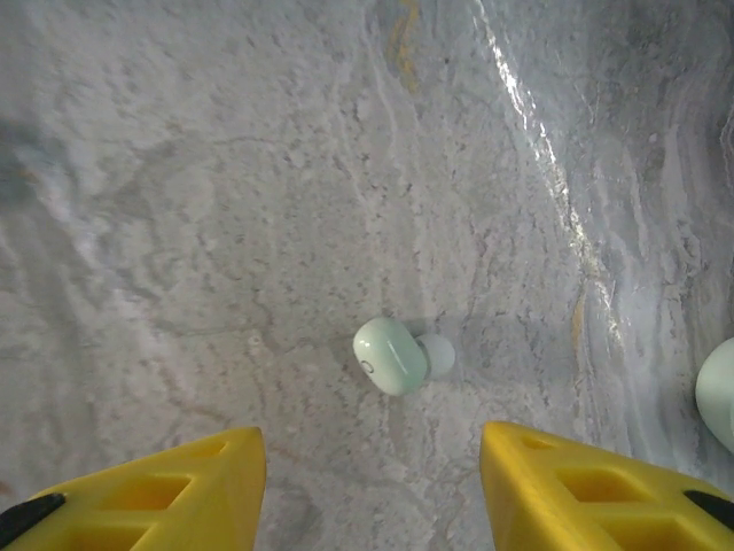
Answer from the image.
### How far off is the spot at pixel column 374, row 17 from whoever took this picture?
0.113 m

### How far off is the spot at pixel column 305, row 459 from whoever took this picture?
0.126 m

### How far off is the mint earbud seen at column 393, row 356 from whoever took this picture?
0.115 m

### How far off is the spot at pixel column 565, row 419 from whoever took this picture?
0.138 m

